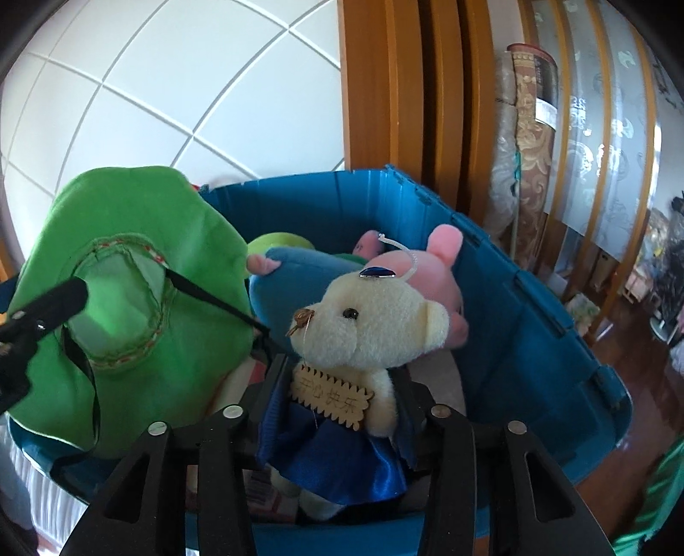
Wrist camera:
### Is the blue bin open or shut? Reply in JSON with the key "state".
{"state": "open"}

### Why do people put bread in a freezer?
Freezing bread keeps it from going stale or mouldy for longer.

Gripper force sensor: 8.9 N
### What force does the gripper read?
8.9 N

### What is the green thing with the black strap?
It looks like a soft green hat with a wide brim.

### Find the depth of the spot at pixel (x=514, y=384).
6.4 in

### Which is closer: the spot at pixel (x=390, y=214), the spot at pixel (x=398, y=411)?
The spot at pixel (x=398, y=411)

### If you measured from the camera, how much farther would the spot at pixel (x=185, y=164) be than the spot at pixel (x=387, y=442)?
21.1 in

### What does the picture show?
A robot gripper is at a cream teddy bear in a blue bin of soft toys, with a green hat to the left.

